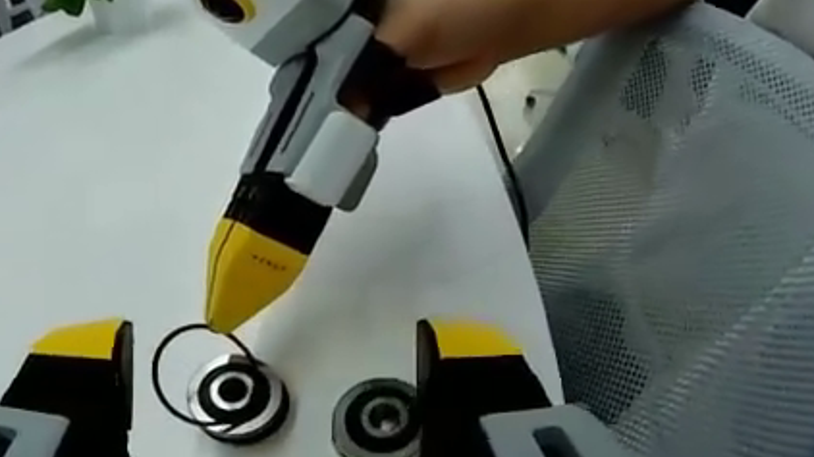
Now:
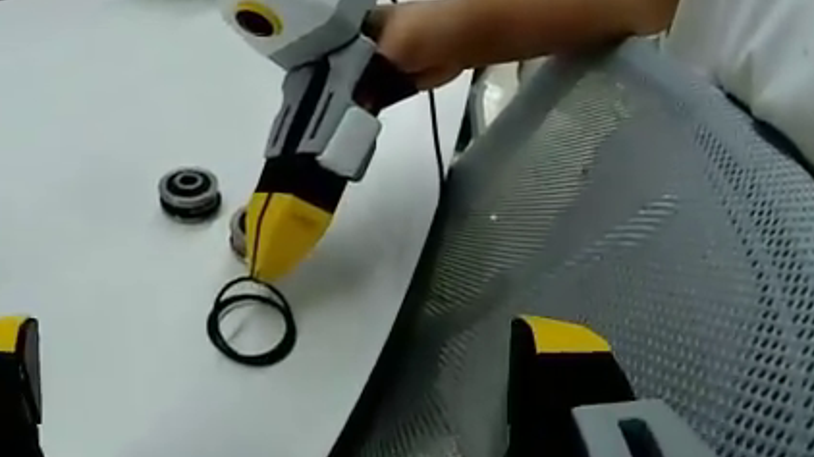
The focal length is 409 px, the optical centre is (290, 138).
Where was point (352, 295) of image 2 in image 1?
hidden
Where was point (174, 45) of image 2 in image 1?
[91, 117]
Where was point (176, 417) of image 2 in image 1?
out of view
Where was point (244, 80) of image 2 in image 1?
[201, 147]
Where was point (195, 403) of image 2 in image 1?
out of view
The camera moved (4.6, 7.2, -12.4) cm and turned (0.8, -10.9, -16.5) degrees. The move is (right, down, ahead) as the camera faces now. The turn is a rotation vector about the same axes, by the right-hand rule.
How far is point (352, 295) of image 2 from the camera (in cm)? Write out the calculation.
In image 1: hidden, so can't triangulate
Estimated depth ≈ 22.7 cm
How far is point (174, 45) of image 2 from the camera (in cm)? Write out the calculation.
In image 1: (91, 117)
Lens distortion: too large to triangulate
Estimated depth ≈ 59.2 cm
